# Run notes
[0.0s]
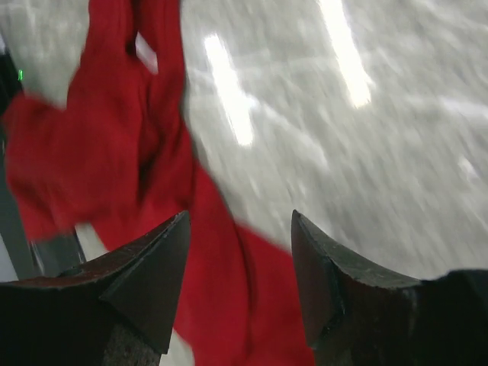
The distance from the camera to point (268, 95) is 11 inches.
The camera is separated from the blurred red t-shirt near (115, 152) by 10 inches.
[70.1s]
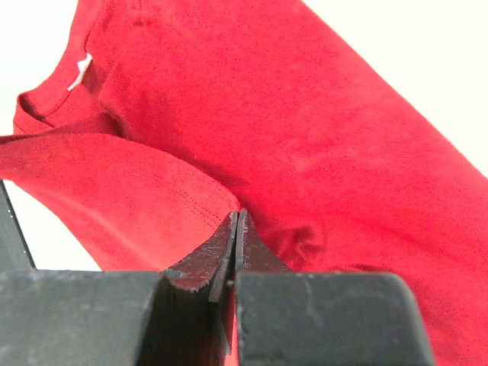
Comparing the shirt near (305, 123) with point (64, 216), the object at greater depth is point (64, 216).
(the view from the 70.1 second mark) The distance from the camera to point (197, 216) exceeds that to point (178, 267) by 4 inches.
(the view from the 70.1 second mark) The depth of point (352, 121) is 7 inches.
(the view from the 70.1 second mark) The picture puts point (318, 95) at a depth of 7 inches.
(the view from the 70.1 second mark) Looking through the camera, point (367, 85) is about 7 inches away.
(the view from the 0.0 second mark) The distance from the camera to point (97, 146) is 10 inches.
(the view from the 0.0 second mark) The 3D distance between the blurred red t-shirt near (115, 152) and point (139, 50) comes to 5 inches.
